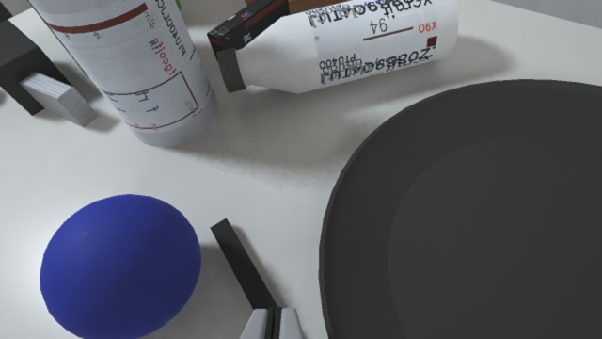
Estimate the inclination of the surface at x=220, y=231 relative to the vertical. 90°
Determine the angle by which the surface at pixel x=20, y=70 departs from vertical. 0°
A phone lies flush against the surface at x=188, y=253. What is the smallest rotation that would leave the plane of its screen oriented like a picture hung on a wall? 12°
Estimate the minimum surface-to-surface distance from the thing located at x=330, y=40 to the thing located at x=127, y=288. 10 cm
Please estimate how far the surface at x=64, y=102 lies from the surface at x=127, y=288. 19 cm
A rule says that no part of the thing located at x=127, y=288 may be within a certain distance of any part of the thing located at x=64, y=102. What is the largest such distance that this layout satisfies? 13 cm
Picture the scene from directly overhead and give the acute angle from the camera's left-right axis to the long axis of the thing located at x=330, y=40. 12°
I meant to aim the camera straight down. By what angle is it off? 36°
